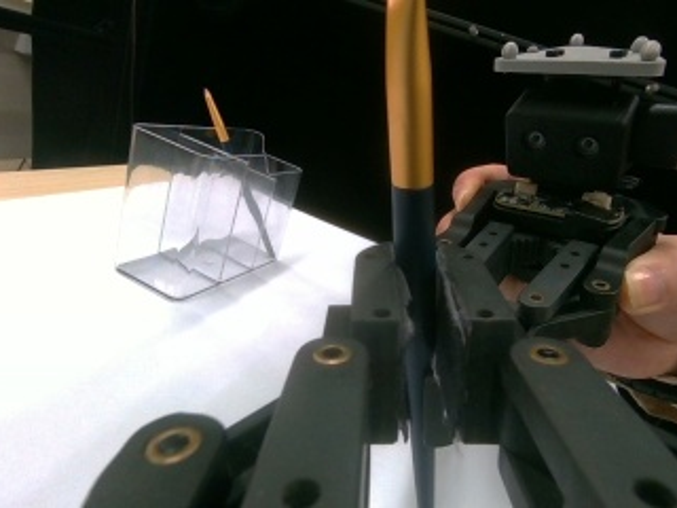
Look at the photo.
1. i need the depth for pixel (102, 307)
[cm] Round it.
about 28 centimetres
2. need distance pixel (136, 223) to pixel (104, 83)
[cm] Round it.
about 110 centimetres
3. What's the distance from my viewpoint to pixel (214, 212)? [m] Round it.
about 0.30 metres
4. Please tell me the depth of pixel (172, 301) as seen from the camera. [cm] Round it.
about 31 centimetres
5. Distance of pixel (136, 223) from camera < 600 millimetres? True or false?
true
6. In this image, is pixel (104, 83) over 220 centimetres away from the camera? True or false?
false
